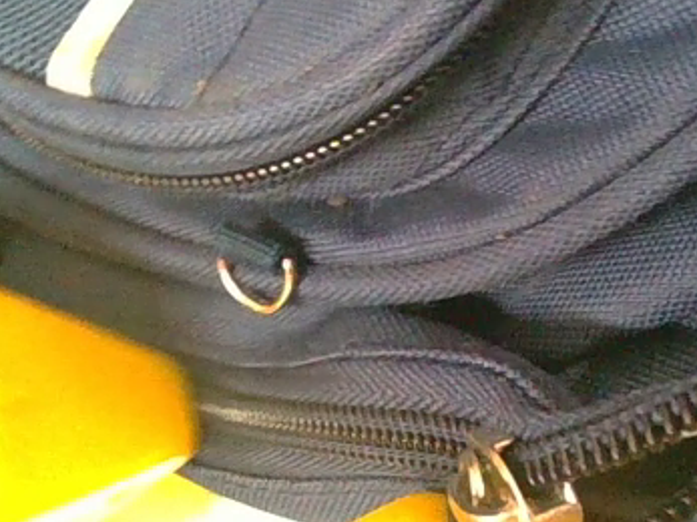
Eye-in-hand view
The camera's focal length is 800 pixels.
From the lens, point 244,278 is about 0.120 m away.
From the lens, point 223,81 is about 0.103 m away.
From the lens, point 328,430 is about 0.115 m away.
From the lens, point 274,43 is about 0.101 m away.
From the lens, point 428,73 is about 0.090 m away.
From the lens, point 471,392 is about 0.098 m away.
